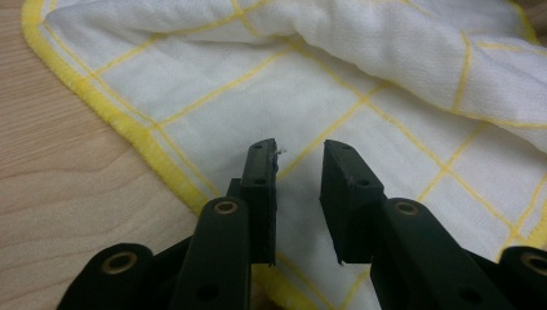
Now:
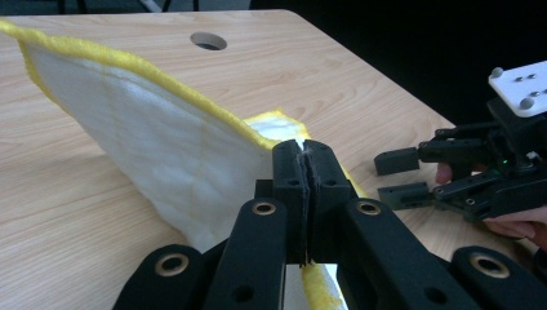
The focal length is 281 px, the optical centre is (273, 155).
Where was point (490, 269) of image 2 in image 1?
on the gripper
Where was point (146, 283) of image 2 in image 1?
on the gripper
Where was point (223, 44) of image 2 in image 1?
out of view
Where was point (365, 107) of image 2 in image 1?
out of view
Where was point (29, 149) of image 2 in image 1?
out of view
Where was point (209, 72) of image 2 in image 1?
out of view
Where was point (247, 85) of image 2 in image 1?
out of view
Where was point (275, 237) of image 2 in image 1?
on the gripper
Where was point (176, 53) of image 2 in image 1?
out of view
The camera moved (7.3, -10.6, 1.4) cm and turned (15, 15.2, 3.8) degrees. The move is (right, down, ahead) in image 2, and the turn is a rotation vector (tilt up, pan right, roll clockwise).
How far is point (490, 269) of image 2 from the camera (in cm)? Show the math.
In image 1: it moves with the camera, so can't triangulate
Depth by eye ≈ 5.4 cm
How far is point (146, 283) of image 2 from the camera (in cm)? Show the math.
In image 1: it moves with the camera, so can't triangulate
Depth by eye ≈ 5.2 cm
